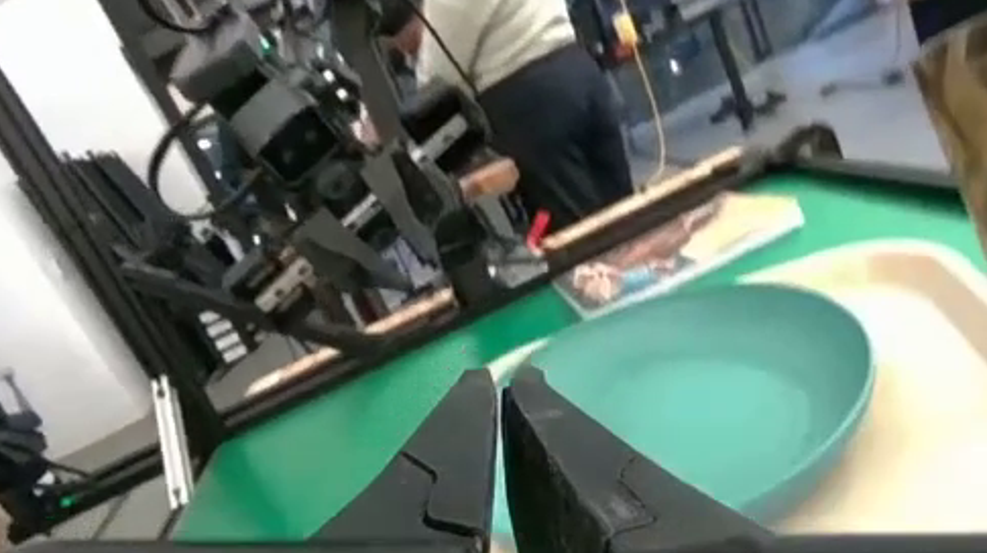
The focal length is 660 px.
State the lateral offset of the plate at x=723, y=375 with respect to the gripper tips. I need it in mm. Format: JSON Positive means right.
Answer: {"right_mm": 167}
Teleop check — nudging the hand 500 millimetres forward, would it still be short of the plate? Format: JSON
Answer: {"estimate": false}
